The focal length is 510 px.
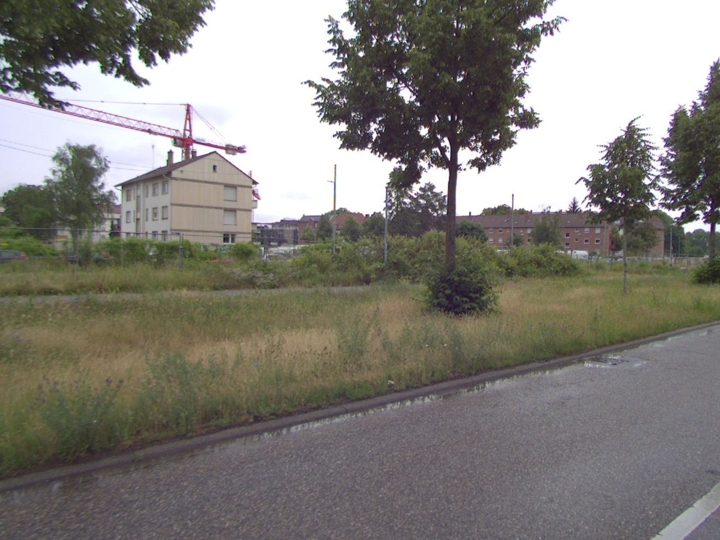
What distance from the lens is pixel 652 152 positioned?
61.1ft

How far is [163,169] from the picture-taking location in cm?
6257

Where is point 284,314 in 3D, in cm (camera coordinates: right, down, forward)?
(-170, 97, 1175)

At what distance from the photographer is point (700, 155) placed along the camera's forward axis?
78.8 feet

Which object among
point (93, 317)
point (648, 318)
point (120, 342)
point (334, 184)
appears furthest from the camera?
point (334, 184)

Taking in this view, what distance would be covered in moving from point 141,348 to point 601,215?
705 inches

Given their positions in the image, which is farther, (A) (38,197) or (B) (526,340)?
(A) (38,197)

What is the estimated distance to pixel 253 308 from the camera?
12.5 metres

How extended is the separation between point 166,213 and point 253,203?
10.5 metres

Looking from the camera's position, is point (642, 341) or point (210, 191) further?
point (210, 191)

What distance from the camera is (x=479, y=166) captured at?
45.8 ft

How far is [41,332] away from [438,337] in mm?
6645

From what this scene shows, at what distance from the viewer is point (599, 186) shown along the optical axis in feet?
62.6

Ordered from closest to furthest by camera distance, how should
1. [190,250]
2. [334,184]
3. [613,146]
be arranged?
1. [613,146]
2. [190,250]
3. [334,184]

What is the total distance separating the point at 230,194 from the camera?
62.0m

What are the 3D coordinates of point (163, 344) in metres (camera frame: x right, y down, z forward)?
(-3.41, 1.25, 9.08)

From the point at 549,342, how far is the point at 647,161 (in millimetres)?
13933

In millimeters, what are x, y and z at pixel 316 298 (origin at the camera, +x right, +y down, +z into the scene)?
(-1162, 729, 13725)

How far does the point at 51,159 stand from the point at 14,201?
17.2ft

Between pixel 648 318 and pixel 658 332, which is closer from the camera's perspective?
pixel 658 332

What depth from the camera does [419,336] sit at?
25.6 ft

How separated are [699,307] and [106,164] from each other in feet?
187

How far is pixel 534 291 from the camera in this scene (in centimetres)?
1896
